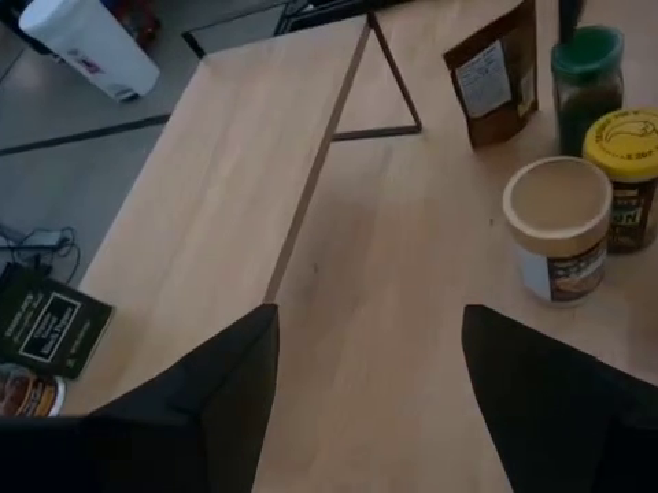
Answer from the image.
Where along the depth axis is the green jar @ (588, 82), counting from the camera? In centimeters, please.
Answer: Roughly 30.3 cm.
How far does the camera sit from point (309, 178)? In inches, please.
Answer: Roughly 12.3 in.
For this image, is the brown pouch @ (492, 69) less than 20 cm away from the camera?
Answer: No.
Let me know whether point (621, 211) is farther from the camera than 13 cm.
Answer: Yes.
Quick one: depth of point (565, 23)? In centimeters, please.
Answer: Roughly 24.3 cm.
